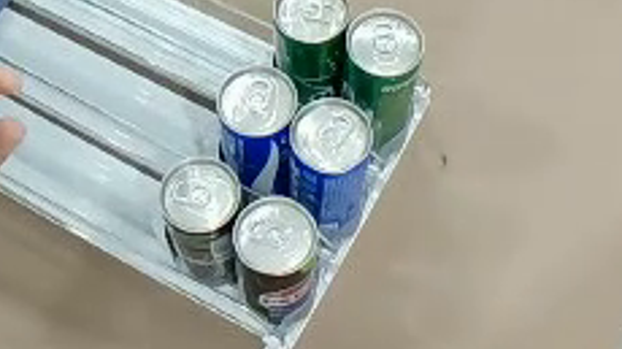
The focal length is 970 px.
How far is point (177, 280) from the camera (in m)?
0.70
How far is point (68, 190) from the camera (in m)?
0.74
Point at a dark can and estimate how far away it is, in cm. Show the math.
Pixel: (274, 228)
Endpoints: (239, 261), (317, 261)
Apparent span = 317 - 239 = 78 px
Real span ≈ 4.8 cm
Distance = focal length * real span / apparent span = 970 * 4.8 / 78 = 59.7 cm
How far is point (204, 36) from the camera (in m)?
0.80
